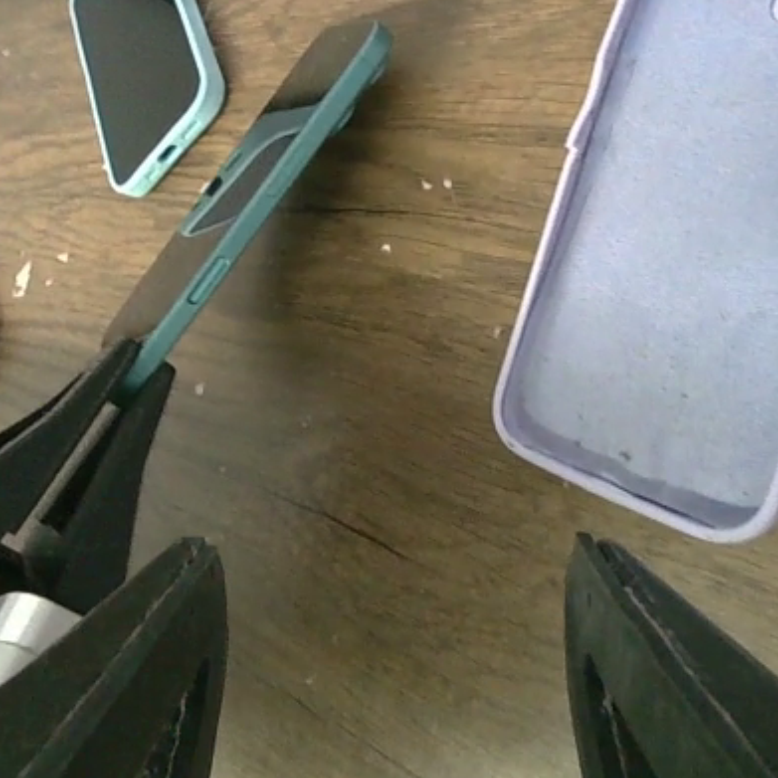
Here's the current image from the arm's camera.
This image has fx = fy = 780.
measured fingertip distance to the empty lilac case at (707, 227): 5.3in
